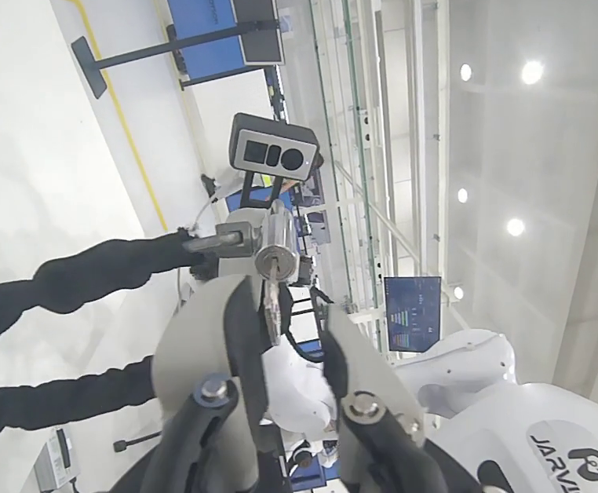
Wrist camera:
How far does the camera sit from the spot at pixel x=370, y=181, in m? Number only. 5.726
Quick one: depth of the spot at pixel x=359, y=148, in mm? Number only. 5513
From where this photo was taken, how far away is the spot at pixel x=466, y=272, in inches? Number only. 214.6
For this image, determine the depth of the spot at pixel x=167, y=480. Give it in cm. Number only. 6.6
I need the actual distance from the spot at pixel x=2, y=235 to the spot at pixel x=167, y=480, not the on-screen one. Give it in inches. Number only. 14.9
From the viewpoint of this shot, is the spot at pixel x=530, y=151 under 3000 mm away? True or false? False.
